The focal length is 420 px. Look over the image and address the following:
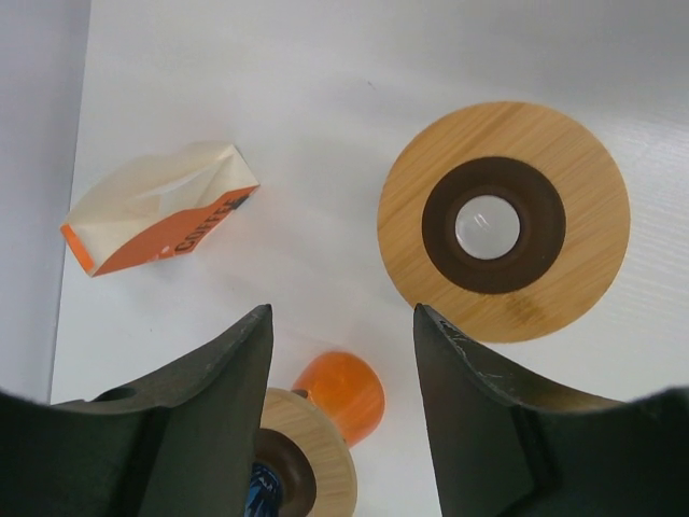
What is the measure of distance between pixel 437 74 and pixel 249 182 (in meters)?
0.21

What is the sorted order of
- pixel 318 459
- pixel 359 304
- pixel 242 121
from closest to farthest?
pixel 318 459 < pixel 359 304 < pixel 242 121

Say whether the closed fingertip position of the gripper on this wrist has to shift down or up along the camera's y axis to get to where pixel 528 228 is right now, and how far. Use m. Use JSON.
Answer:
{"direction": "up", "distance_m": 0.033}

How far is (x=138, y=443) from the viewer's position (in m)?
0.05

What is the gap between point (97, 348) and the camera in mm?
579

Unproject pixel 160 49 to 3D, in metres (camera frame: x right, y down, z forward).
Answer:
(-0.210, -0.238, 0.466)

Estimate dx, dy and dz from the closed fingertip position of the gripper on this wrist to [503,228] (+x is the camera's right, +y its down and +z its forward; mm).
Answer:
(75, -33, 49)

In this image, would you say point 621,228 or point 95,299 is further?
point 95,299

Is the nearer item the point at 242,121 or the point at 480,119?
the point at 480,119

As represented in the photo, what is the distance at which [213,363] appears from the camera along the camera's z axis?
3.58 inches

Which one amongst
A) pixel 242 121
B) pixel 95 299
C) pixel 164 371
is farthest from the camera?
pixel 95 299

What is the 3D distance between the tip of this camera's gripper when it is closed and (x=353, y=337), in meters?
0.27

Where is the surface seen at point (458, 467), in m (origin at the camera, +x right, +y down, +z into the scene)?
(0.024, 0.045, 0.092)

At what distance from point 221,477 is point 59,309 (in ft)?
2.15

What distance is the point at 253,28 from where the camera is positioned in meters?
0.41

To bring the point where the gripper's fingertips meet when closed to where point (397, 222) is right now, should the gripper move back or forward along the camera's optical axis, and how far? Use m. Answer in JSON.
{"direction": "forward", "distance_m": 0.080}

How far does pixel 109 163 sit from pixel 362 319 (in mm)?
381

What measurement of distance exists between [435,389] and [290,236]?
0.33m

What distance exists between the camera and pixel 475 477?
80 mm

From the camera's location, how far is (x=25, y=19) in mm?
457

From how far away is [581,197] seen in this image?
0.19m

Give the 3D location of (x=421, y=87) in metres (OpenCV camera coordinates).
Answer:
(0.062, -0.147, 0.354)

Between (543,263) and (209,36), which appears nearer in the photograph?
(543,263)

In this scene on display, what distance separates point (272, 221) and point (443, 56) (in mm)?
219

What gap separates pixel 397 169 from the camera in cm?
22.6

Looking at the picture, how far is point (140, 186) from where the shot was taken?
372mm

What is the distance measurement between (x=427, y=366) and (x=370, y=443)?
326 millimetres
